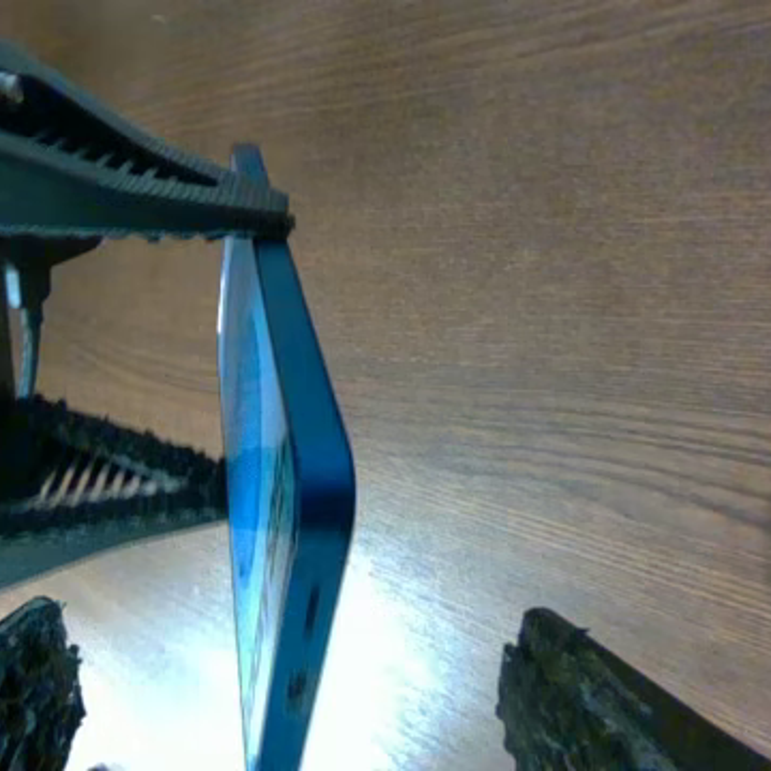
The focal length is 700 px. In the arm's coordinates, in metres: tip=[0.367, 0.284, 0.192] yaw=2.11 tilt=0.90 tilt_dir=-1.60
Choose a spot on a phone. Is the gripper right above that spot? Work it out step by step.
Phone: pixel (290, 461)
Going straight down, the gripper lands at: (294, 638)
Gap right in the picture: about 0.008 m
Gap up in the picture: about 0.025 m
Picture right, in the arm's axes = (cos(yaw), sin(yaw)) = (cos(2.11), sin(2.11)) = (-0.513, 0.858)
Picture up, in the arm's axes = (-sin(yaw), cos(yaw)) = (-0.858, -0.513)
Move = gap right * picture right + gap up * picture up = 0.008 * (-0.513, 0.858) + 0.025 * (-0.858, -0.513) = (-0.026, -0.006) m
New position = tip + move = (0.367, 0.284) + (-0.026, -0.006) = (0.341, 0.278) m
Length of the move = sqrt((-0.026)^2 + (-0.006)^2) = 0.027 m
Lined up (within 0.02 m)? 0.027 >= 0.02, so no
